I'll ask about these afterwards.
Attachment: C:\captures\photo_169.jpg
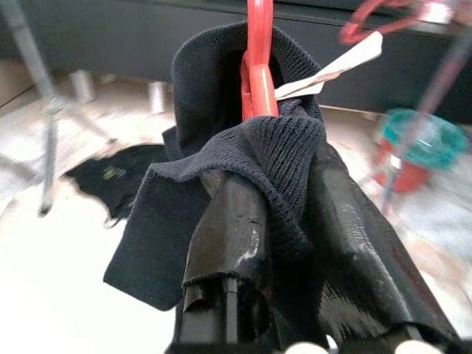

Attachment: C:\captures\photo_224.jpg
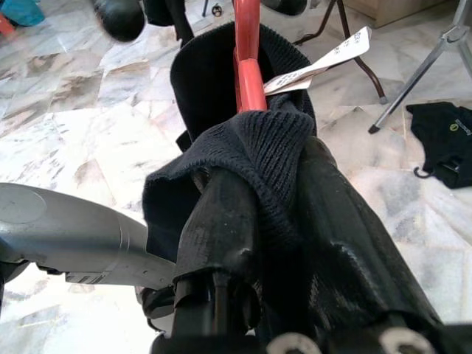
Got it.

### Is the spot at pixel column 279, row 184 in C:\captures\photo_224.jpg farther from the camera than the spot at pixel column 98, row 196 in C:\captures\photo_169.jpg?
No

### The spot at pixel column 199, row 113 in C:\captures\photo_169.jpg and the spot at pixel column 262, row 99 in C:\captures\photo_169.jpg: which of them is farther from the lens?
The spot at pixel column 199, row 113 in C:\captures\photo_169.jpg

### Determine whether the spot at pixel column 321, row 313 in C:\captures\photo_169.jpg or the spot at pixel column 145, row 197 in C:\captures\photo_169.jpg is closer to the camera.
The spot at pixel column 321, row 313 in C:\captures\photo_169.jpg

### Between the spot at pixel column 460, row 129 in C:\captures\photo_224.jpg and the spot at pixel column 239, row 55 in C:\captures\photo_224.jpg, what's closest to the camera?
The spot at pixel column 239, row 55 in C:\captures\photo_224.jpg

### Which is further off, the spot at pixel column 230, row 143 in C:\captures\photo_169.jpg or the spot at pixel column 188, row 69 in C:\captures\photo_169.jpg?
The spot at pixel column 188, row 69 in C:\captures\photo_169.jpg

